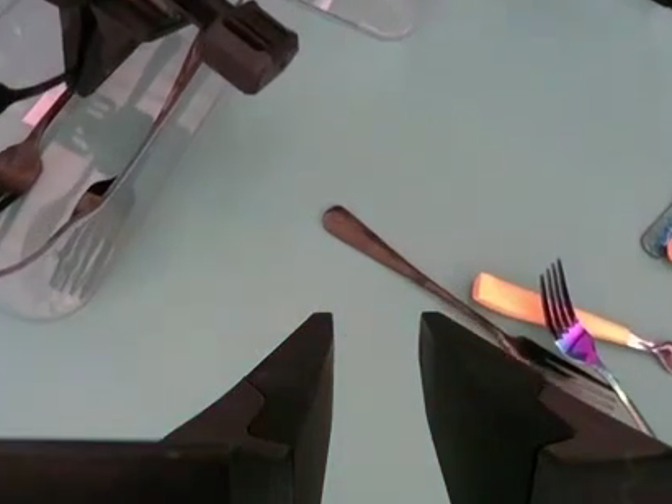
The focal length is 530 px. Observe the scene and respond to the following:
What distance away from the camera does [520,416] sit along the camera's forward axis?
6.5 centimetres

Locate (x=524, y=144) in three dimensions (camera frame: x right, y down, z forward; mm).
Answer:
(141, -81, 399)

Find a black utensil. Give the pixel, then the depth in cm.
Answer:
[427,275], 34.1 cm

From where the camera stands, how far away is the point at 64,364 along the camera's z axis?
0.27 metres

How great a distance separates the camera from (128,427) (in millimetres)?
271

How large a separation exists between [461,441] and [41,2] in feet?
1.30

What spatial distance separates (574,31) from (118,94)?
1.240 ft

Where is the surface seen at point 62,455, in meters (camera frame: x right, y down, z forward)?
(-0.018, 0.014, 0.035)

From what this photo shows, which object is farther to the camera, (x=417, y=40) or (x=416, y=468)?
(x=417, y=40)

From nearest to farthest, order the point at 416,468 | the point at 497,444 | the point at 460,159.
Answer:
the point at 497,444 → the point at 416,468 → the point at 460,159

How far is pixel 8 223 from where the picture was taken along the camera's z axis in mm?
291

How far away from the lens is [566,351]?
32.1cm

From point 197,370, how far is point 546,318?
8.32 inches

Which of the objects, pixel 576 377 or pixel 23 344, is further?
pixel 576 377

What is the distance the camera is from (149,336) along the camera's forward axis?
289mm

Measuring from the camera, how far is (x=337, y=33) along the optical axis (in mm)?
397

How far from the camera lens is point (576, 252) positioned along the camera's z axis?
0.37 metres

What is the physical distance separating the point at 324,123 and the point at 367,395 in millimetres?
183
